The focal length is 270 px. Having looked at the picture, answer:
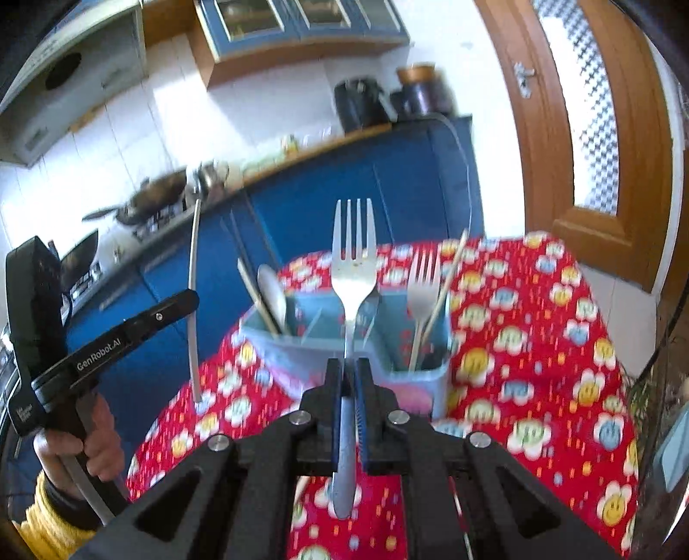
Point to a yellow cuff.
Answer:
(43,526)

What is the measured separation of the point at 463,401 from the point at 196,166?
1.29m

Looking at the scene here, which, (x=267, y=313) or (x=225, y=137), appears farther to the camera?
(x=225, y=137)

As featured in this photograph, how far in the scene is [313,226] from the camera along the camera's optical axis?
873 millimetres

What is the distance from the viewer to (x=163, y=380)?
690 millimetres

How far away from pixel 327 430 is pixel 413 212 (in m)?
1.15

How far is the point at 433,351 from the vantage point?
0.687 feet

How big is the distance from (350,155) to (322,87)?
734 mm

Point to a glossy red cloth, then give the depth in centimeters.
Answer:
(531,345), 22.8 centimeters

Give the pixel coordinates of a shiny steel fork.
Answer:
[352, 263]

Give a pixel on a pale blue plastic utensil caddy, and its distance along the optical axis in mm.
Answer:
[414,380], 185 mm

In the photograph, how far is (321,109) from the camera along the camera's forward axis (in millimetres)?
1245

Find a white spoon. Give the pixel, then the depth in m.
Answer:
(274, 291), 0.270 m

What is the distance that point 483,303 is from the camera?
12.20 inches

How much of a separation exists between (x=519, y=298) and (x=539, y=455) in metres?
0.21

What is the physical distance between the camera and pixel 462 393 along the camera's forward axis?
24.1 cm

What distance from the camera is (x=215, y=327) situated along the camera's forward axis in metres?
0.77

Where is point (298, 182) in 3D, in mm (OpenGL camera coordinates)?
(-145, 309, -796)

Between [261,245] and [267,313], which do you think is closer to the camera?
[267,313]

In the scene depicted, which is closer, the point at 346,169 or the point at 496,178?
the point at 346,169

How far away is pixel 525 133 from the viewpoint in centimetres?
94.0

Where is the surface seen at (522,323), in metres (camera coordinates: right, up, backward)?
(0.209, -0.048, -0.258)
